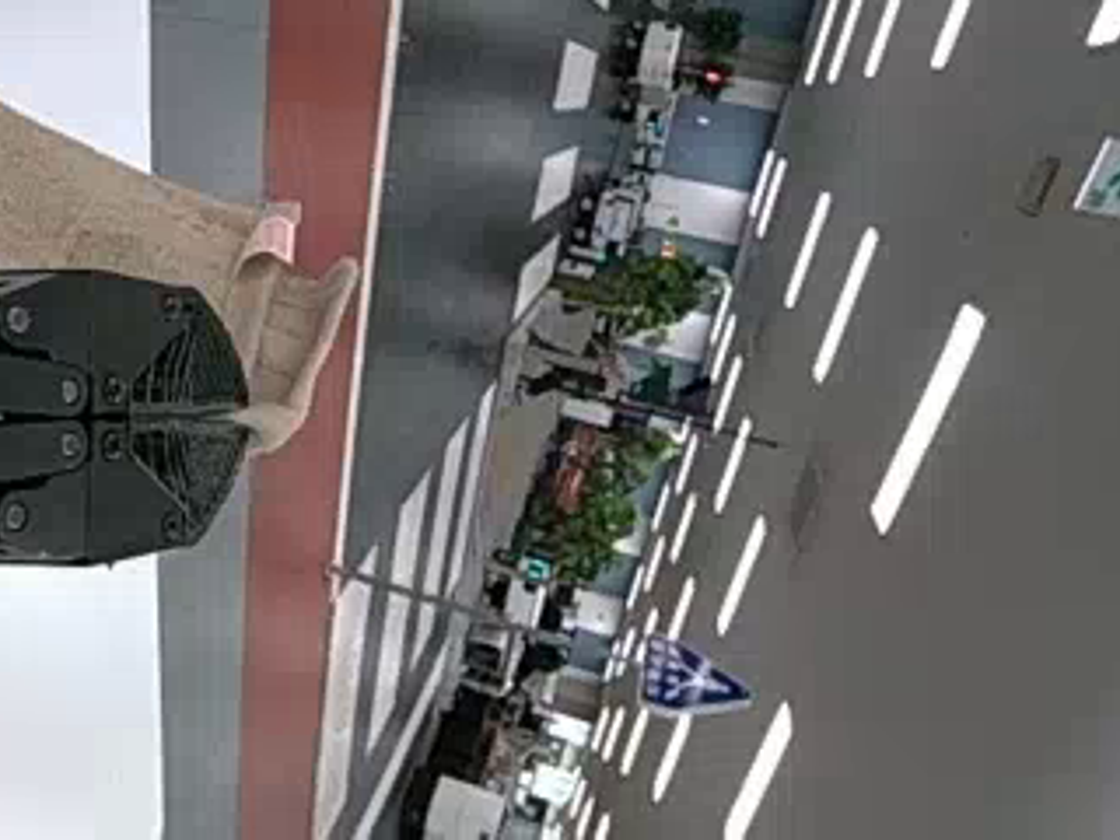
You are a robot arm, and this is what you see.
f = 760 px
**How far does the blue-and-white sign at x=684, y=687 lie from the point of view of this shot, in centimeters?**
331.4 centimeters

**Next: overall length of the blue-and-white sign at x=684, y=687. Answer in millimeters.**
446 millimeters

